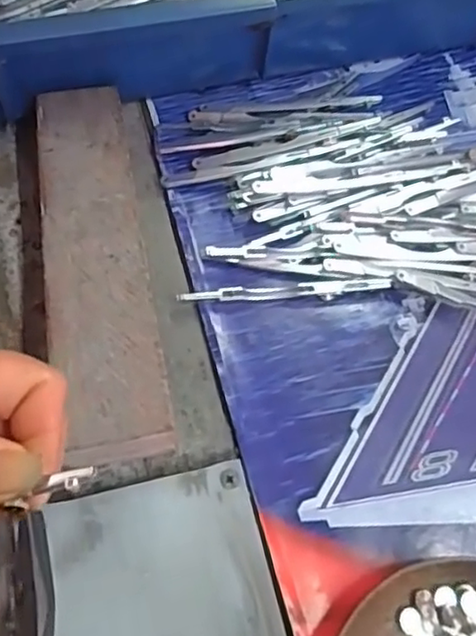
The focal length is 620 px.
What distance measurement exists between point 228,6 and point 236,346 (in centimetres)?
16.5

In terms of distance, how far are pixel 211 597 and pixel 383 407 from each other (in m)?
0.108

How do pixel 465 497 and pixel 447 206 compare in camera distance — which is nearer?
pixel 465 497

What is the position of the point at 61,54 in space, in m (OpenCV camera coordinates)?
(-0.087, -0.129, 0.284)

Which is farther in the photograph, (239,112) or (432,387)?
(239,112)

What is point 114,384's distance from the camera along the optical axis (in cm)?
26.3

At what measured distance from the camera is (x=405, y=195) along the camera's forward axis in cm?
32.8

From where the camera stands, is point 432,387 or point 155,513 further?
point 432,387

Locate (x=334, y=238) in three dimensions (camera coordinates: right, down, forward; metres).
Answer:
(0.049, -0.042, 0.320)

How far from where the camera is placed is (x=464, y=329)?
319mm

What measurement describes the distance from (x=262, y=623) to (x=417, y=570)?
62mm

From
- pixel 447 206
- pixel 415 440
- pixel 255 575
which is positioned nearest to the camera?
pixel 255 575

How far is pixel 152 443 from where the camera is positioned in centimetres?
27.1

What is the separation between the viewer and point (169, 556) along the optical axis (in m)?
0.264

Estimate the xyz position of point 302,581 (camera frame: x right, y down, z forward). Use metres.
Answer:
(0.024, 0.099, 0.272)

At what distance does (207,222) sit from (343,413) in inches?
4.59

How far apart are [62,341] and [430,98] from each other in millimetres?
261

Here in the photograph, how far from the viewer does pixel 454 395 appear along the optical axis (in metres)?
0.308

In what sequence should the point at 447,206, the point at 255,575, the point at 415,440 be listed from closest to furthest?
the point at 255,575, the point at 415,440, the point at 447,206

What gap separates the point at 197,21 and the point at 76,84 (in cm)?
7.6

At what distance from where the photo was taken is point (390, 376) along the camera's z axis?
30.7 cm

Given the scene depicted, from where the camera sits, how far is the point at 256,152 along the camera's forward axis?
33.3 cm

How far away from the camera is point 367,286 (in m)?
0.316
